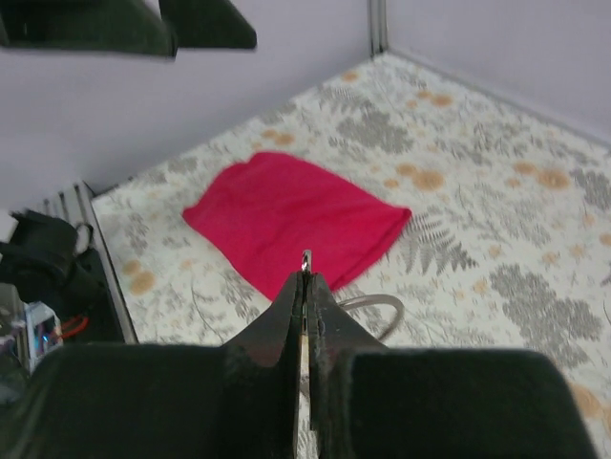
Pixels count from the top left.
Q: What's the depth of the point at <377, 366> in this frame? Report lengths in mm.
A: about 33 millimetres
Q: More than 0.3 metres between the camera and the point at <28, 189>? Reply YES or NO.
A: YES
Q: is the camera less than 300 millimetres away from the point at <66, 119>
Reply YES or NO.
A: NO
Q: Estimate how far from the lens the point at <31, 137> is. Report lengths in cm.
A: about 63.6 centimetres
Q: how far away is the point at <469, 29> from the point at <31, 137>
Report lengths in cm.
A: about 79.9 centimetres
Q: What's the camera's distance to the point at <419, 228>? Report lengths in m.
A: about 0.514 metres
